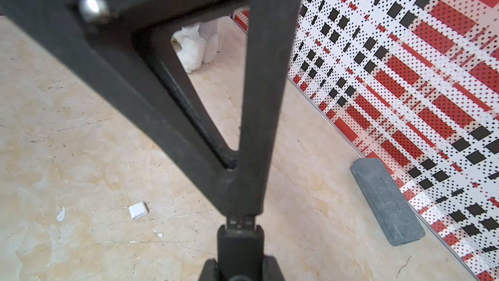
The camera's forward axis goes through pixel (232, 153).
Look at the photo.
Query: What translation vector, in centimeters, points from the camera to the black usb drive? Axes: x right, y up, z backward.
Result: (0.1, -4.3, -9.0)
